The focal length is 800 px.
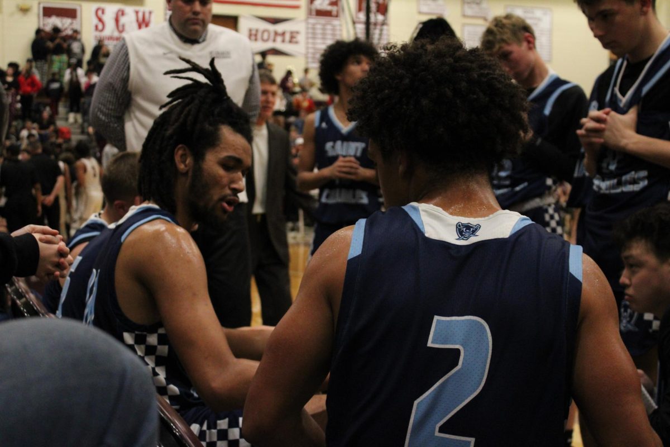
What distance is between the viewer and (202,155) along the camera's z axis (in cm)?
242

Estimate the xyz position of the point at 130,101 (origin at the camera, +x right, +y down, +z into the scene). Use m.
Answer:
(-0.89, -0.53, 3.48)

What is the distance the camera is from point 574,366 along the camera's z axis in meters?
1.36

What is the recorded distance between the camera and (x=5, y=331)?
0.66 m

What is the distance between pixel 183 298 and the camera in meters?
1.89

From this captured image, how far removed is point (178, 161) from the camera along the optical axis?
7.91 feet

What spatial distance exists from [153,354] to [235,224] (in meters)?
1.70

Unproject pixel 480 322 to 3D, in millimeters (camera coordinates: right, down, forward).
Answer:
(240, 162, 1312)

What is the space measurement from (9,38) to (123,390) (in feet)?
67.7

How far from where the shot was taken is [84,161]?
13.0 metres

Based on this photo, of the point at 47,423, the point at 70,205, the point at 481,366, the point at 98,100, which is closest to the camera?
the point at 47,423

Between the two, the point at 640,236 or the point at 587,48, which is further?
the point at 587,48

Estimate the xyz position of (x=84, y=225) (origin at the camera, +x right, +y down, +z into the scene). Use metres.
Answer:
(-0.99, 0.01, 3.15)

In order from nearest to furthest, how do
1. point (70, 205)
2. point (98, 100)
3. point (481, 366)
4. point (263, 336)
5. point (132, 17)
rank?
point (481, 366)
point (263, 336)
point (98, 100)
point (70, 205)
point (132, 17)

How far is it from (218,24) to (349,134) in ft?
51.7

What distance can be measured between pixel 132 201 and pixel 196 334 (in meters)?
1.35

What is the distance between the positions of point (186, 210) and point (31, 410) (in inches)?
70.5

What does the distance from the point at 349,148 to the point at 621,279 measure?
1.82 metres

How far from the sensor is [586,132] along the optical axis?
2.84m

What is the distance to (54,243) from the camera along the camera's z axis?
1.88 meters

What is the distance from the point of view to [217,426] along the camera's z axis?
1951 mm

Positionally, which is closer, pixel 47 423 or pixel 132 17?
pixel 47 423

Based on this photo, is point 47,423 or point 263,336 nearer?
point 47,423
